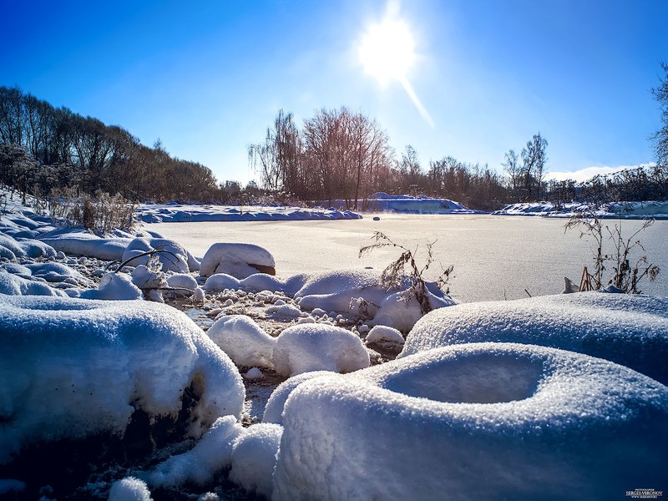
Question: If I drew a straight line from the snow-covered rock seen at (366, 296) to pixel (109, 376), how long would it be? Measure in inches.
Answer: 84.6 in

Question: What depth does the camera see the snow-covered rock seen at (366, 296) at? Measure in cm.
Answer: 357.9 cm

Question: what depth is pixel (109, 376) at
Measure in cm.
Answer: 169.5 cm

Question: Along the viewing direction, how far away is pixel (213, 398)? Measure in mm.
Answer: 1873 mm

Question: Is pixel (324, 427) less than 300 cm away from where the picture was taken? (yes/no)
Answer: yes

